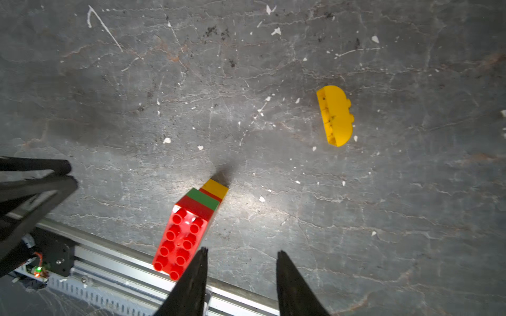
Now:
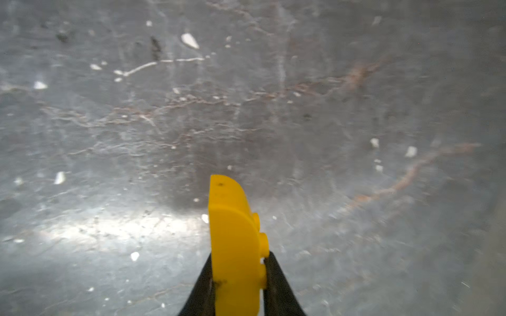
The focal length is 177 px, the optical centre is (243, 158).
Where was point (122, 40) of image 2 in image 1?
[343, 40]
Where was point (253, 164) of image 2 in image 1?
[394, 112]
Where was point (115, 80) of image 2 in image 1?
[334, 58]
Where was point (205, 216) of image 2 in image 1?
[356, 137]
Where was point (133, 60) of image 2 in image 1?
[345, 49]
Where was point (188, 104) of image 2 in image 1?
[365, 72]
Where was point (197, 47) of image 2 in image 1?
[378, 42]
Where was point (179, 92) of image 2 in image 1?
[362, 65]
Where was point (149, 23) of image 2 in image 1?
[357, 31]
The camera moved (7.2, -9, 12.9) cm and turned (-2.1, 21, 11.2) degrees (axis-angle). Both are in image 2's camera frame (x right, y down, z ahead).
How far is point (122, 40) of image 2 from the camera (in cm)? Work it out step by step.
Match in image 1: (343, 40)
Lens distortion: small, but non-square pixels can throw off triangulation
Depth by eye ≈ 9.2 cm
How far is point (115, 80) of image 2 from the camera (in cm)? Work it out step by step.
Match in image 1: (334, 58)
Lens distortion: small, but non-square pixels can throw off triangulation
Depth by eye ≈ 9.5 cm
